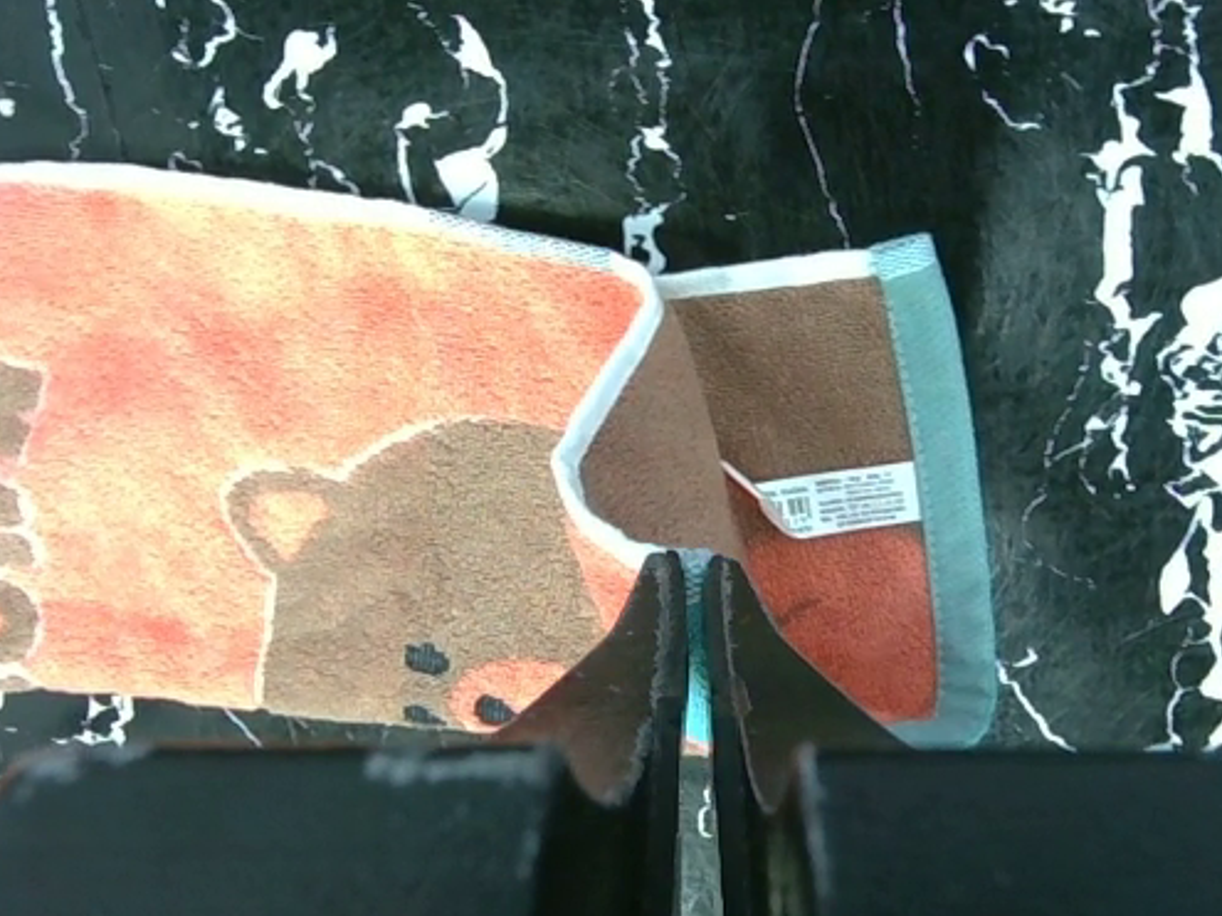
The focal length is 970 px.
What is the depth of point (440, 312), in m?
0.23
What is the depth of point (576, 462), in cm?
18.4
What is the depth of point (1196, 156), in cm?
20.0
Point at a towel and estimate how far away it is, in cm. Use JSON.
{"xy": [262, 445], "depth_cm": 24.7}
